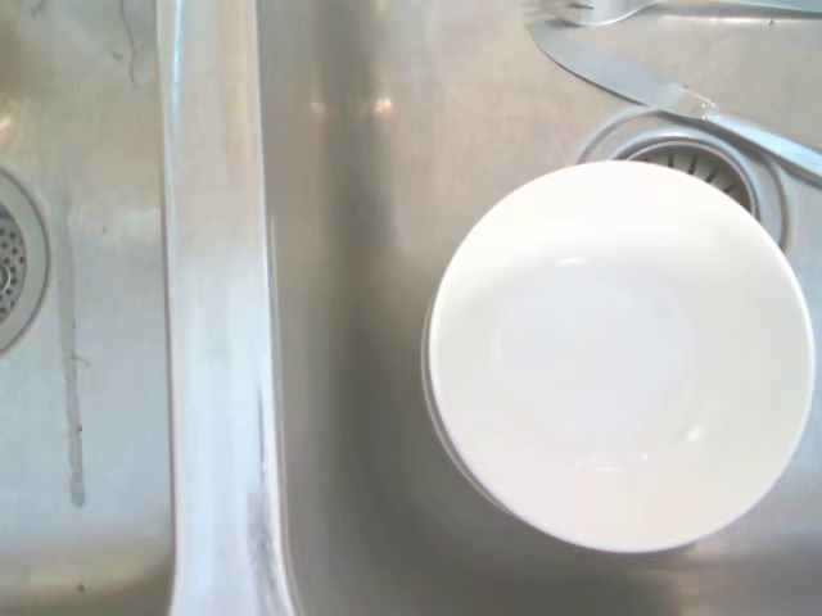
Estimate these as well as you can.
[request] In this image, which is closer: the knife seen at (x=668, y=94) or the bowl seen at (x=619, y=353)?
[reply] bowl
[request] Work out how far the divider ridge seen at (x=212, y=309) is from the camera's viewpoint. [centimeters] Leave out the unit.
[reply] 21.9
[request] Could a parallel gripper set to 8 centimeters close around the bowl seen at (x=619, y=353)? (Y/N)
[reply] N
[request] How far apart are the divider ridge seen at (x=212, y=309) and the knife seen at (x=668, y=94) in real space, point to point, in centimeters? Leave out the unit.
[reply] 31.1
